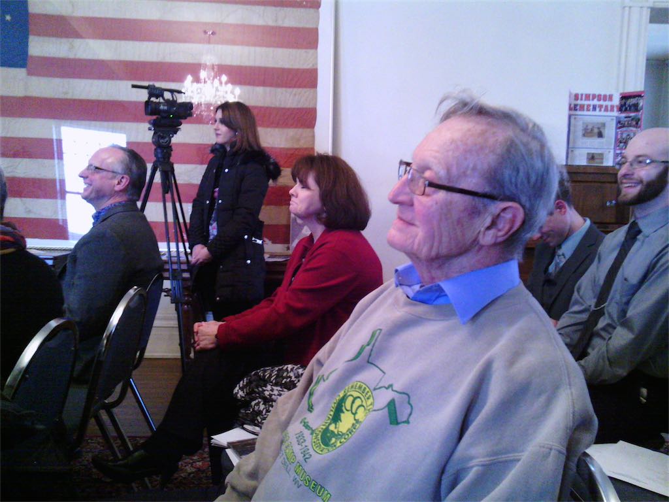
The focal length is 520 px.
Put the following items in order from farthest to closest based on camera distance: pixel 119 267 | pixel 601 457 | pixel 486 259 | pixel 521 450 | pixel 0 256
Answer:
pixel 119 267, pixel 0 256, pixel 601 457, pixel 486 259, pixel 521 450

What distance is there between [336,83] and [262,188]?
0.95 meters

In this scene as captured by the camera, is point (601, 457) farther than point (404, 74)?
No

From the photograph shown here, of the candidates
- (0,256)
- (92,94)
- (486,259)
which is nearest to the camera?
(486,259)

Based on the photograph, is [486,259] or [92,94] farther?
[92,94]

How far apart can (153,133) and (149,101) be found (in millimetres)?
384

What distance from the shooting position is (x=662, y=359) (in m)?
1.65

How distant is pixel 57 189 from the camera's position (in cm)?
318

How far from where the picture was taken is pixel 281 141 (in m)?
3.40

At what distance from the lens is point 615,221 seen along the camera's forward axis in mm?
3127

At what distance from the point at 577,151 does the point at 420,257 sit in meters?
2.92

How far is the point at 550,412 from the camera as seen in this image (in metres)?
0.72

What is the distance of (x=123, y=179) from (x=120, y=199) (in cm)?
9

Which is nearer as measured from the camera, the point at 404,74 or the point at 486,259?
the point at 486,259

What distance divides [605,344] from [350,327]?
107 cm

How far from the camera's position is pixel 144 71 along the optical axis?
10.7ft

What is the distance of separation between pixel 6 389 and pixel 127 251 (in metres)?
0.80

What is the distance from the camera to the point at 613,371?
1.68 m

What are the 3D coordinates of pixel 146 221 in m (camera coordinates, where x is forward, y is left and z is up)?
(2.20, 0.80, 0.12)

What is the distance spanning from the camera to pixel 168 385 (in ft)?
10.4

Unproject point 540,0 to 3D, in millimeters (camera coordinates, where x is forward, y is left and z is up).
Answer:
(3311, -1307, 1585)

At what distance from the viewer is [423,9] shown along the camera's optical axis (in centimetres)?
327

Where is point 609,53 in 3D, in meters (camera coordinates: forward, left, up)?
(3.42, -1.80, 1.30)
